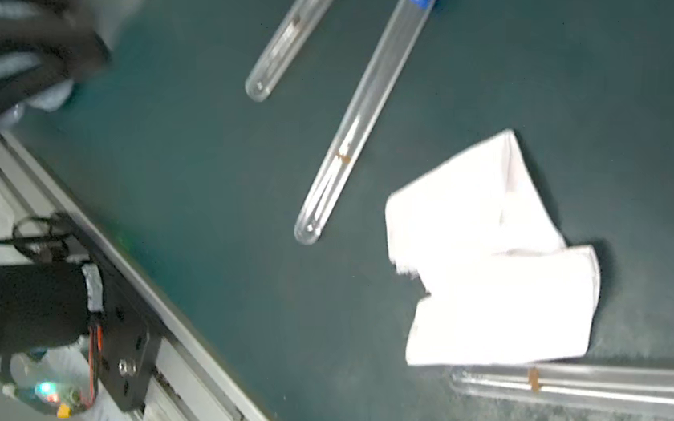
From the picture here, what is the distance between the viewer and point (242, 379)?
0.37 meters

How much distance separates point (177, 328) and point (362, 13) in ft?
0.81

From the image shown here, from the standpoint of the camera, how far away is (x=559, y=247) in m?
0.22

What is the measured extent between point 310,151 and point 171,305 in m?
0.17

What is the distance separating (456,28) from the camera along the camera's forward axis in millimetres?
261

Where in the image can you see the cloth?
(501, 285)

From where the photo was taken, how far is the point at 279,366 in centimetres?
34.6

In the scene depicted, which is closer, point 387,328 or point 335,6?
point 387,328

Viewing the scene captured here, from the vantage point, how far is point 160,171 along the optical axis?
0.46 m

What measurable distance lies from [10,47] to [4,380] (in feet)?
1.46

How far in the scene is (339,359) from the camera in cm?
30.9

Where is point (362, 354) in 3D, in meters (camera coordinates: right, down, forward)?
(0.017, 0.071, 0.298)

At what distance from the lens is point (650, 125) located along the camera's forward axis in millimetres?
189

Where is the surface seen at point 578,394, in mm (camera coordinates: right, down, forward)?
(99, 71, 208)

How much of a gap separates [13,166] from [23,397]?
0.24 metres

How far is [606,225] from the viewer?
20.2 cm

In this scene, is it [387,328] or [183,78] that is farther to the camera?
[183,78]

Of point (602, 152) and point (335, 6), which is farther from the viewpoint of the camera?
point (335, 6)
